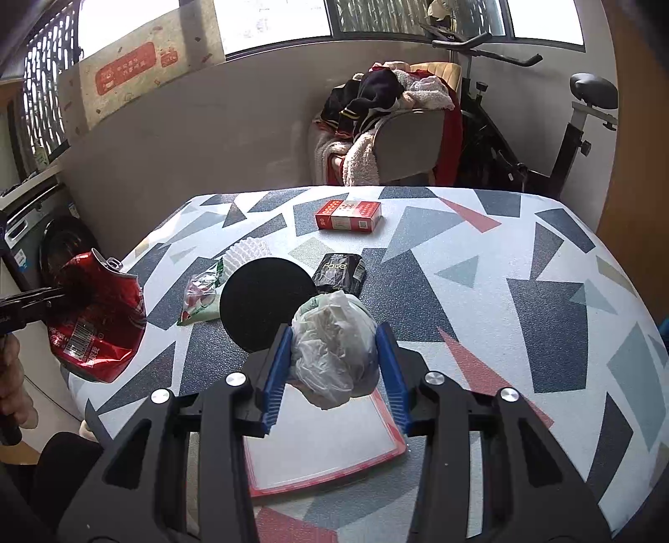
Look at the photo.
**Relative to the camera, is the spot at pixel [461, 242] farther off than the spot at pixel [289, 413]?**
Yes.

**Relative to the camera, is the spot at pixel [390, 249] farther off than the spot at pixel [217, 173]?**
No.

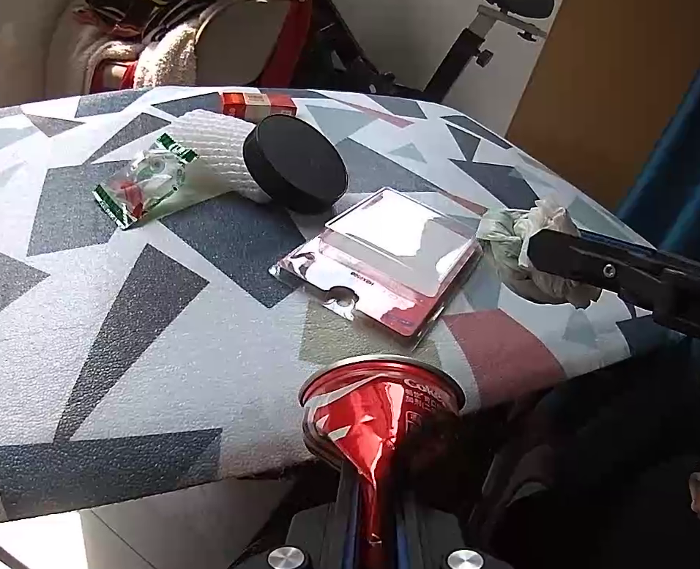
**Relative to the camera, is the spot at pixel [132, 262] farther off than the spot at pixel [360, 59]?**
No.

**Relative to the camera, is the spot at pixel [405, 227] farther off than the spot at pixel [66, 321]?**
Yes.

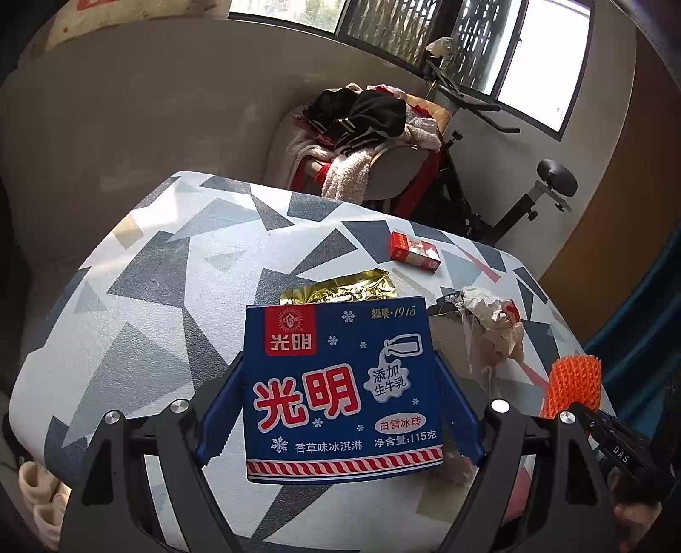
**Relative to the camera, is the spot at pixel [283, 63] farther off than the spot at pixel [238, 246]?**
Yes.

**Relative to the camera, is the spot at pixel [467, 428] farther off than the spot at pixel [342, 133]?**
No.

